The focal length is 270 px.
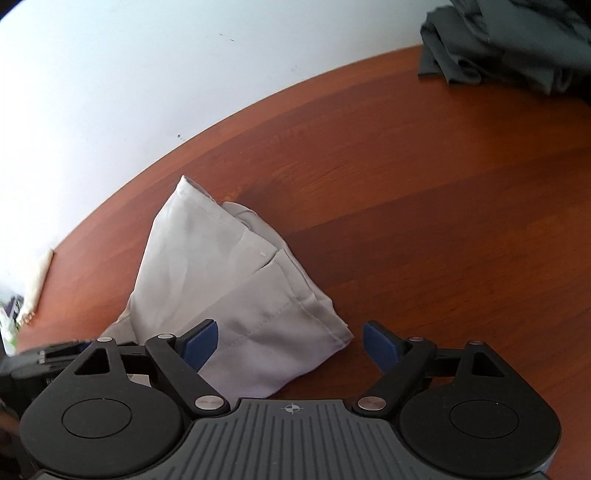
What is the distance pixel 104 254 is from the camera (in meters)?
0.41

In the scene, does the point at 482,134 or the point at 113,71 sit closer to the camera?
the point at 482,134

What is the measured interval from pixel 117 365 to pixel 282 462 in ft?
0.18

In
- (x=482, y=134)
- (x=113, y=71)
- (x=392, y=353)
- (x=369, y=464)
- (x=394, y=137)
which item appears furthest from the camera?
(x=113, y=71)

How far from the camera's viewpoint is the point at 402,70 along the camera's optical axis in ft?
1.03

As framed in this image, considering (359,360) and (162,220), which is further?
(162,220)

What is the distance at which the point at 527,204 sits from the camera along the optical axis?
146 millimetres

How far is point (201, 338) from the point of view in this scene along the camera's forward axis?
0.333 feet

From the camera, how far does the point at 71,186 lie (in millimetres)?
562

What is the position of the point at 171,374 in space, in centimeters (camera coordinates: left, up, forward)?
(3.4, -3.2, 6.6)

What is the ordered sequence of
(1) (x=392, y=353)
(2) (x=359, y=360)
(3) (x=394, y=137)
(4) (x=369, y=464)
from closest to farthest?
(4) (x=369, y=464), (1) (x=392, y=353), (2) (x=359, y=360), (3) (x=394, y=137)

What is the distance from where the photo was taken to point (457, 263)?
0.15 m

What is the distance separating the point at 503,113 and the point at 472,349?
0.27 meters

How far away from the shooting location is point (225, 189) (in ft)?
1.04

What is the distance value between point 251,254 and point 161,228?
95 mm

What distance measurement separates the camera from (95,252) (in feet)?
1.45

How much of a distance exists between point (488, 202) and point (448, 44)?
0.24 metres

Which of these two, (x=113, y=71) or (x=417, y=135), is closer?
(x=417, y=135)

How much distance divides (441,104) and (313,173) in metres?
0.17

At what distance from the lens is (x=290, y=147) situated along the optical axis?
308 millimetres

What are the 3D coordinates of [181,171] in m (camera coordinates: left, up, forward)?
(0.193, 0.145, 0.421)

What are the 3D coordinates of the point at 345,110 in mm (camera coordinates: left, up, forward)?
(-61, 183, 306)

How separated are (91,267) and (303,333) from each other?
0.46 m
